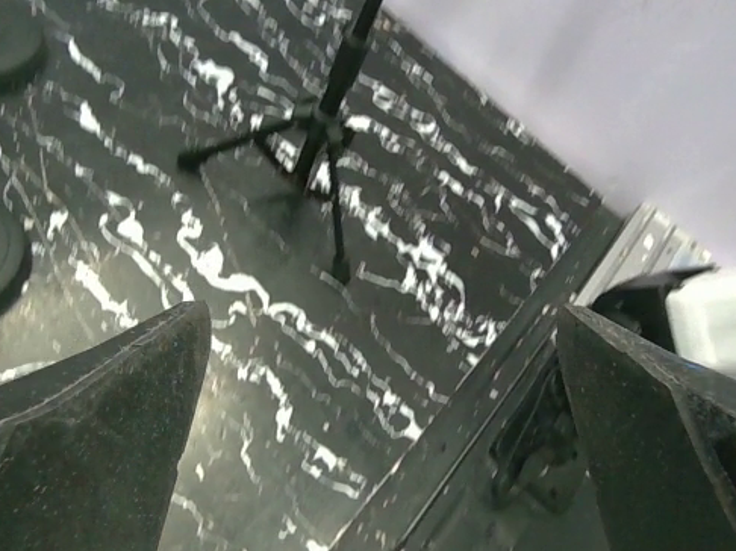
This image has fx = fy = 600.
### Determine whether pixel (621, 35) or pixel (249, 297) is closer to the camera. Answer in JSON.
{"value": "pixel (249, 297)"}

### What's the camera's distance to pixel (523, 277) in inches? Round it. Answer in JSON.
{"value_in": 22}

### How far off is pixel (647, 410) from pixel (579, 144) in inches? Round it. Answer in JSON.
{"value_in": 25}

### the depth at pixel (579, 144) in inches? Round it. Answer in JSON.
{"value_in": 26}

### From where this photo was taken, how far away is pixel (647, 410) in inches? Round it. Answer in JSON.
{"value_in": 4}

### is pixel (495, 477) further away than 20 inches from cam
Answer in JSON.
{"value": false}

### At what distance from the camera does pixel (161, 348) appear in inches? Round it. Answer in JSON.
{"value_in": 5}

